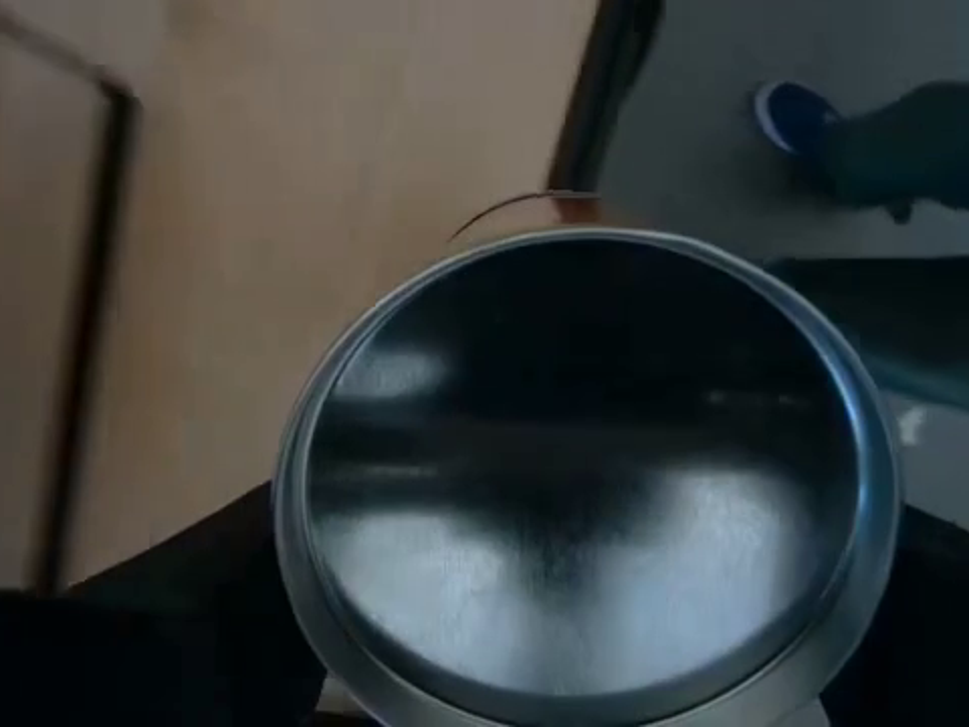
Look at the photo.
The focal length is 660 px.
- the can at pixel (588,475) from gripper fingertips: 3.1 centimeters
